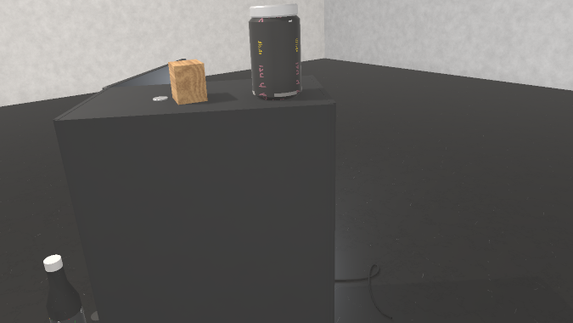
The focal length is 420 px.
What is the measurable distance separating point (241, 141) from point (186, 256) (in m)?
0.200

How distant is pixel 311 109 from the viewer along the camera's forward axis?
0.553 metres

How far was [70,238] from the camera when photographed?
1252 millimetres

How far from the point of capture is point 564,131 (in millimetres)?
2051

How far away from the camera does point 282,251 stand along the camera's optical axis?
629 mm

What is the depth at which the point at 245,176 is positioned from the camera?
581 millimetres

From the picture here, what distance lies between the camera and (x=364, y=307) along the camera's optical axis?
960 millimetres

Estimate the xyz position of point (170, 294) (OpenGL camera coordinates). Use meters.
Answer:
(-0.181, -0.207, -0.643)

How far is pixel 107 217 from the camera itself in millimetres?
586

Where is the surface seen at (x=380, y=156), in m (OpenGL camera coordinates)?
(0.399, 0.020, -1.819)

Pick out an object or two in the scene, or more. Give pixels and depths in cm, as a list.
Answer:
- bottle (66,315): 76.3 cm
- block (188,81): 58.0 cm
- jar (275,51): 55.6 cm

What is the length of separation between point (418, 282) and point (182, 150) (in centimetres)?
72.8

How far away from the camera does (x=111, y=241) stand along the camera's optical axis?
1.973 feet

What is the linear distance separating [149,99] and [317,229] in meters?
0.323
